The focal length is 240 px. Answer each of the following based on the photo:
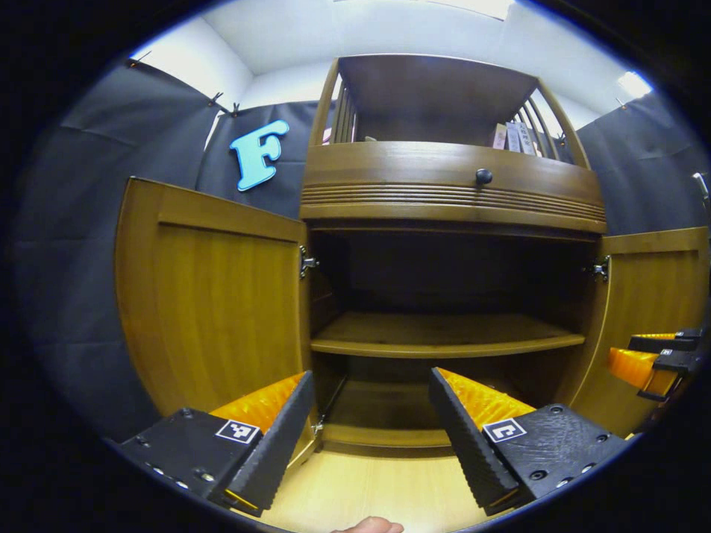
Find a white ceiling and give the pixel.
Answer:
(291,36)

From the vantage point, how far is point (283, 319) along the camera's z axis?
1.007 feet

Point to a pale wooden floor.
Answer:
(380, 490)

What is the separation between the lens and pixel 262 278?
0.871 feet

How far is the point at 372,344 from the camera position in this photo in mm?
361

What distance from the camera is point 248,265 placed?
0.787 feet

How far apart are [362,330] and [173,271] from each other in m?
0.363

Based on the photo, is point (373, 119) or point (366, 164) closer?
point (366, 164)

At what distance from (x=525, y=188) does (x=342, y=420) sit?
2.198ft

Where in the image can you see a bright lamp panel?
[481,4]

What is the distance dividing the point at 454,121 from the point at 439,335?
79.6 centimetres

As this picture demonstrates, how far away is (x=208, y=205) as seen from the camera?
0.576 ft

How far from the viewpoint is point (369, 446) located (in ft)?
1.206

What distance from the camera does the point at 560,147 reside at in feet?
1.768

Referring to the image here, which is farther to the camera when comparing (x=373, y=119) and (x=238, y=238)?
(x=373, y=119)

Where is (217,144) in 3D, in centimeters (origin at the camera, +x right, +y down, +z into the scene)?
(-59.3, -57.0, 75.3)

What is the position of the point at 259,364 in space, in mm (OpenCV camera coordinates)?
(-117, 131, 245)

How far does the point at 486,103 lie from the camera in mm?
516

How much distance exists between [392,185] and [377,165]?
0.145ft
